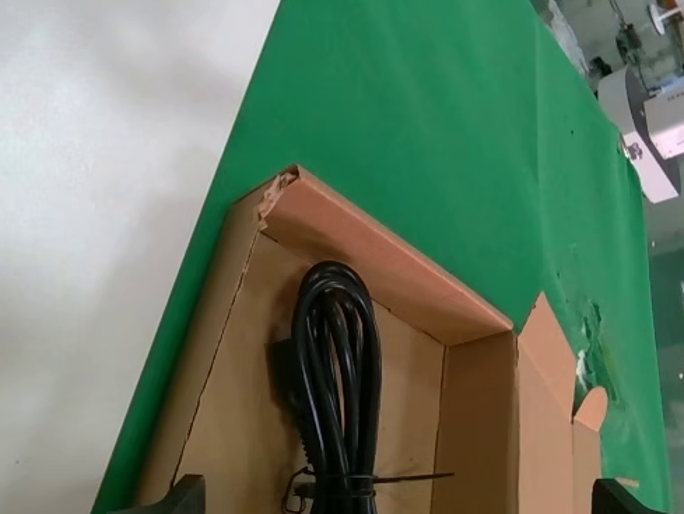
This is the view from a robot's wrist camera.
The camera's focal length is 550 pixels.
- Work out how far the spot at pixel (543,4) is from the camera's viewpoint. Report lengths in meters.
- 3.150 m
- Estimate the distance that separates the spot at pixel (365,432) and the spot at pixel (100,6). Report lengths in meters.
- 0.221 m
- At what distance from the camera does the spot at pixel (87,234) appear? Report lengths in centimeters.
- 21.4 cm
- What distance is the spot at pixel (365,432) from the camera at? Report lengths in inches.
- 9.6 in
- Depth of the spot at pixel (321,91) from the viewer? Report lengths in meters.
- 0.337 m
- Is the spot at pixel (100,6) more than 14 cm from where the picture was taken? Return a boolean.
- true
